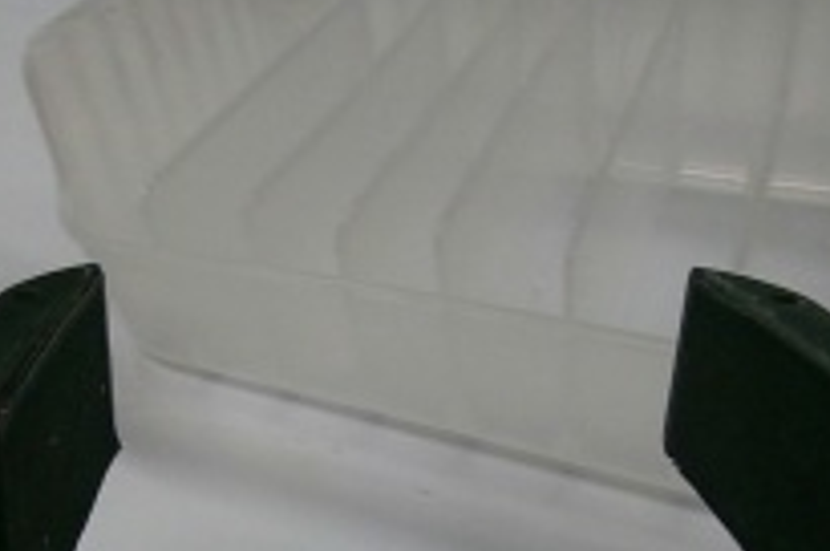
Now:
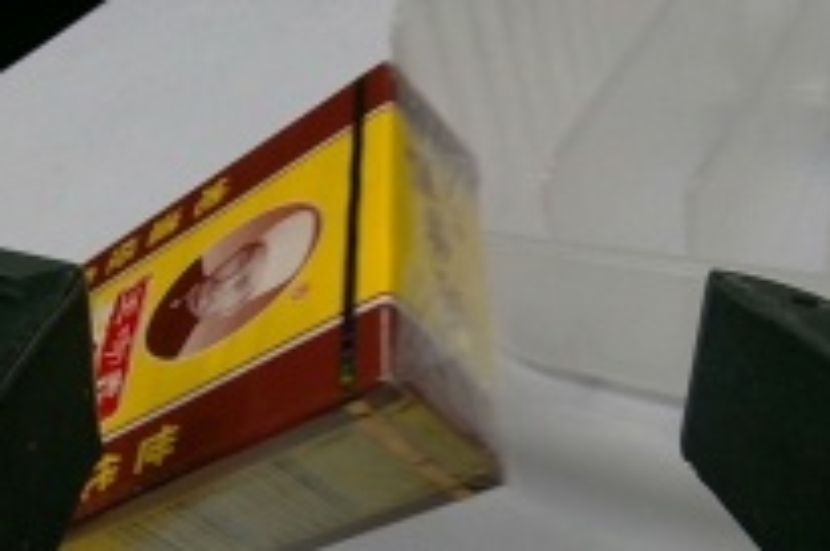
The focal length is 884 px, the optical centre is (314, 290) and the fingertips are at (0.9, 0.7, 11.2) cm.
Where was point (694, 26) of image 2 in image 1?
[315, 76]
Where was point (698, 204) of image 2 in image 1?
[260, 217]
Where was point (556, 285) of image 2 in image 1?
[163, 286]
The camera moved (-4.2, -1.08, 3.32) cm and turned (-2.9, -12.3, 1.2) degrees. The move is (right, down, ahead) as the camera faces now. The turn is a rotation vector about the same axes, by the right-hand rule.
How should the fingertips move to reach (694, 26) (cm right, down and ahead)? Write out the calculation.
In image 1: (315, 76)
Lens distortion: small
Corrected for the turn = (315, 76) rotated by (2.9, 12.3, -1.2) degrees = (504, 20)
Parallax in x = 504 − 694 = -190 px
Pixels from centre = 504 − 314 = 190 px
Depth = (focal length × move right − pixels from centre × move ahead) / parallax = (884 × (-4.2) − 190 × 3.32) / (-190) = (-3712.8 − 630.8) / (-190) = -4343.6 / (-190) = 22.9 cm
Right of the camera = (x − centre x) × depth / focal length = (694 − 314) × 22.9 / 884 = 9.8 cm
Down from the camera = (y − centre y) × depth / focal length = (26 − 290) × 22.9 / 884 = -6.8 cm
From the fingertips = (right, down, depth) − fingertips = (9.8, -6.8, 22.9) − (0.9, 0.7, 11.2) = (8.9, -7.5, 11.7) cm
If I closed now, would that point be between the fingertips? no
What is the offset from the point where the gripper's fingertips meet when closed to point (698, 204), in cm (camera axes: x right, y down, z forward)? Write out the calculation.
In image 1: (260, 217)
Lens distortion: small
Corrected for the turn = (260, 217) rotated by (2.9, 12.3, -1.2) degrees = (449, 170)
Parallax in x = 449 − 698 = -249 px
Pixels from centre = 449 − 314 = 135 px
Depth = (focal length × move right − pixels from centre × move ahead) / parallax = (884 × (-4.2) − 135 × 3.32) / (-249) = (-3712.8 − 448.2) / (-249) = -4161 / (-249) = 16.7 cm
Right of the camera = (x − centre x) × depth / focal length = (698 − 314) × 16.7 / 884 = 7.3 cm
Down from the camera = (y − centre y) × depth / focal length = (204 − 290) × 16.7 / 884 = -1.6 cm
From the fingertips = (right, down, depth) − fingertips = (7.3, -1.6, 16.7) − (0.9, 0.7, 11.2) = (6.4, -2.3, 5.5) cm
If I closed now, would that point be between the fingertips? no
